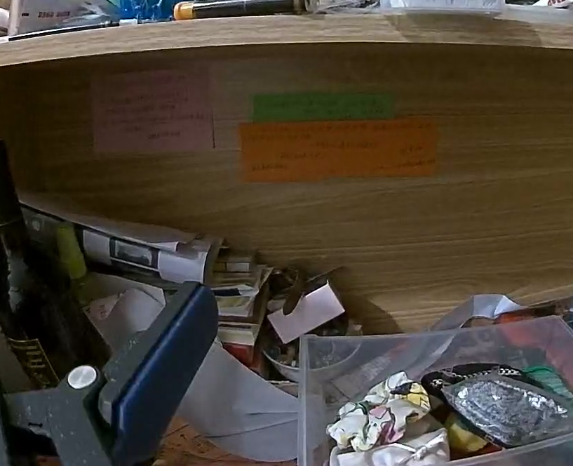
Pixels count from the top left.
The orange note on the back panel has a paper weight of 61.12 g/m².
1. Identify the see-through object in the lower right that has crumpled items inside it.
It is a clear plastic bin.
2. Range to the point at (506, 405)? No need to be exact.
26 centimeters.
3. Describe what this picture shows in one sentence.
A cluttered wooden shelf compartment holds a clear plastic bin of crumpled fabric and other small items, a dark bottle, and piles of papers, with colored paper notes stuck to the back panel and part of a dark blue gripper at the lower left.
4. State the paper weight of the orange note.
The orange note's paper weight is 61.12 g/m².
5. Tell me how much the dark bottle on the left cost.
I can't tell the bottle's price from the photo.
